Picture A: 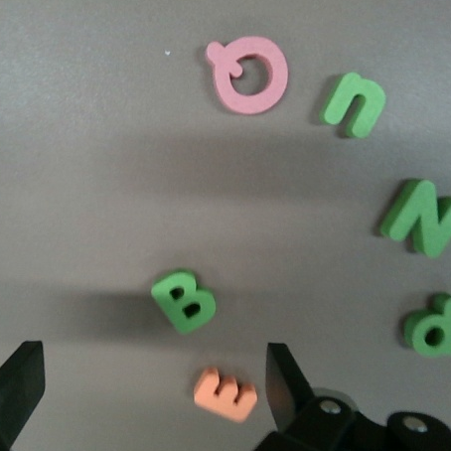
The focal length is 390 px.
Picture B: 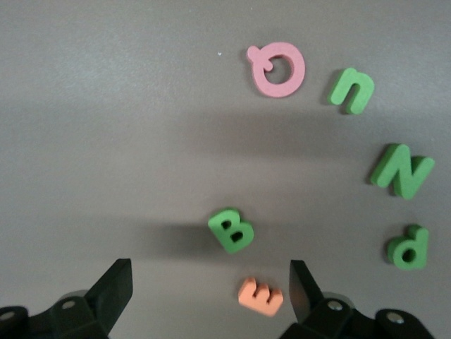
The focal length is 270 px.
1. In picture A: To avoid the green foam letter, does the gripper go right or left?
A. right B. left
B.
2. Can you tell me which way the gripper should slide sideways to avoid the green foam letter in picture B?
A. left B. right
A.
